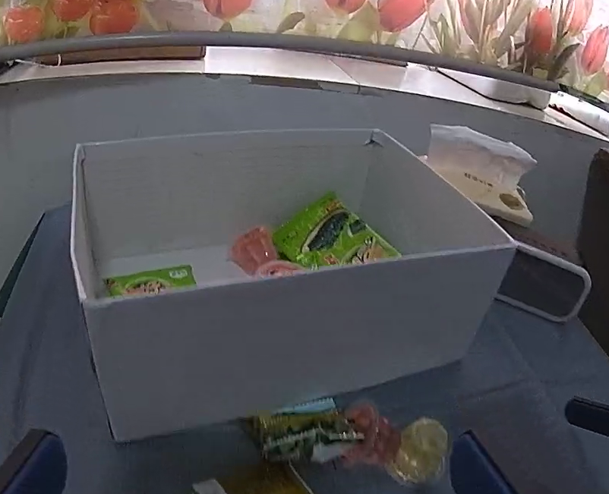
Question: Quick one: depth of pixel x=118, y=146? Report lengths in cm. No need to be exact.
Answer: 36 cm

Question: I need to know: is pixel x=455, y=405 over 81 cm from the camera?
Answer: no

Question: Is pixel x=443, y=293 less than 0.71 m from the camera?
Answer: yes

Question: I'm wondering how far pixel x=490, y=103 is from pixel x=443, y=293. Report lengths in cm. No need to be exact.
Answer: 48 cm

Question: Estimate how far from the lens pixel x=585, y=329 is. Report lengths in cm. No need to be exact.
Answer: 44 cm

